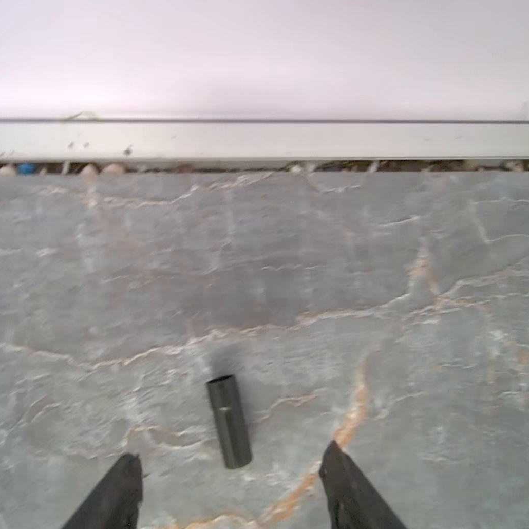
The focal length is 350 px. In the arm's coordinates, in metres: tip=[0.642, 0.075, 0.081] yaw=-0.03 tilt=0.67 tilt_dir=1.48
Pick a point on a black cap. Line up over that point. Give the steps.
Black cap: at (229, 422)
Going straight down, the gripper lands at: (223, 426)
Gap right in the picture ≈ 0.003 m
Gap up in the picture ≈ 0.001 m
Picture right, in the arm's axes = (cos(yaw), sin(yaw)) = (cos(-0.03), sin(-0.03)) = (1.000, -0.030)
Picture up, in the arm's axes = (-sin(yaw), cos(yaw)) = (0.030, 1.000)
Move = gap right × picture right + gap up × picture up = 0.003 × (1.000, -0.030) + 0.001 × (0.030, 1.000) = (0.003, 0.001) m
Goal = tip + move = (0.642, 0.075) + (0.003, 0.001) = (0.645, 0.076) m
Length of the move = √(0.003² + 0.001²) = 0.003 m
Lined up before moving (within 0.02 m)? 0.003 < 0.02, so yes
